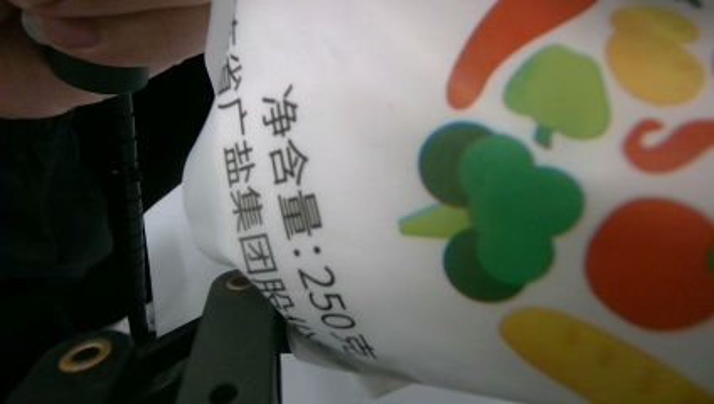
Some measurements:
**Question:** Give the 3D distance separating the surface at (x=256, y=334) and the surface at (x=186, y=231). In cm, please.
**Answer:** Close to 28.5 cm.

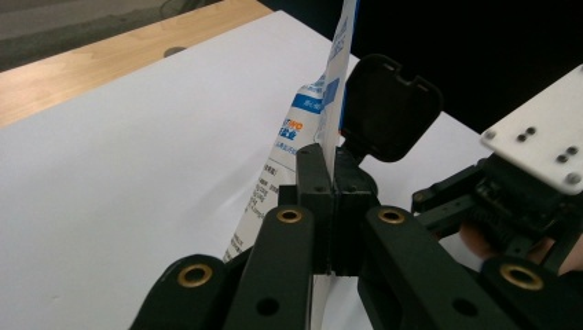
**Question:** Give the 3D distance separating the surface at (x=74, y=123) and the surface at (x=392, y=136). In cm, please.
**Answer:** Close to 30.4 cm.

